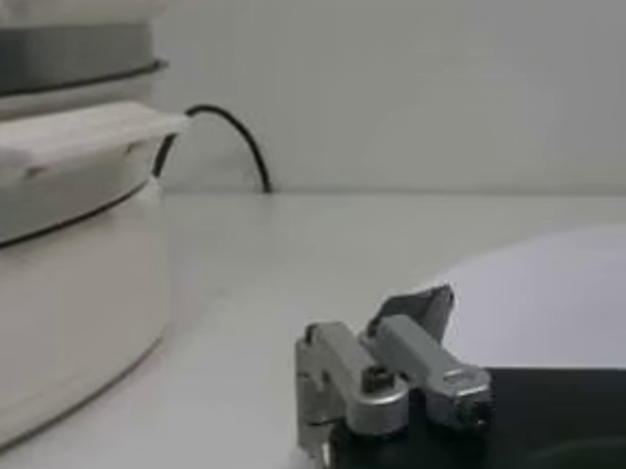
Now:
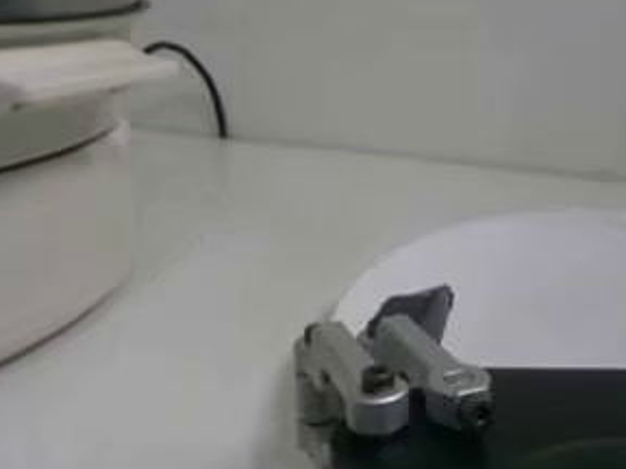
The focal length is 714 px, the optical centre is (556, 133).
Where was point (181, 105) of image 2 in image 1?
[225, 165]
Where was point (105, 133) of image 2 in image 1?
[133, 192]
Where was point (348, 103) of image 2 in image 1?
[383, 145]
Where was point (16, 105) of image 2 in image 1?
[31, 171]
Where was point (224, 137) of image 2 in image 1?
[268, 192]
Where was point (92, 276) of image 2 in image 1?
[130, 335]
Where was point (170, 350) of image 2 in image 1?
[208, 402]
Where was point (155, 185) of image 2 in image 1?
[201, 244]
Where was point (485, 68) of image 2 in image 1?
[512, 95]
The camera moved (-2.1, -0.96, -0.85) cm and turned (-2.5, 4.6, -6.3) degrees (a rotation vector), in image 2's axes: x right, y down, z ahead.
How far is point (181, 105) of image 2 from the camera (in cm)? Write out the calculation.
In image 1: (225, 165)
Lens distortion: small
With the camera's turn undone = (225, 165) rotated by (2.5, -4.6, 6.3) degrees = (153, 93)
Shift in x = 153 − 181 = -28 px
Pixels from centre = 153 − 556 = -403 px
Depth = (focal length × move right − pixels from centre × move ahead) / shift = (714 × (-2.1) − (-403) × (-0.85)) / (-28) = (-1499.4 − 342.55) / (-28) = -1841.95 / (-28) = 65.8 cm
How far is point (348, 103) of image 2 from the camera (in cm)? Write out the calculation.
In image 1: (383, 145)
Lens distortion: small
With the camera's turn undone = (383, 145) rotated by (2.5, -4.6, 6.3) degrees = (322, 91)
Shift in x = 322 − 348 = -26 px
Pixels from centre = 322 − 556 = -234 px
Depth = (focal length × move right − pixels from centre × move ahead) / shift = (714 × (-2.1) − (-234) × (-0.85)) / (-26) = (-1499.4 − 198.9) / (-26) = -1698.3 / (-26) = 65.3 cm
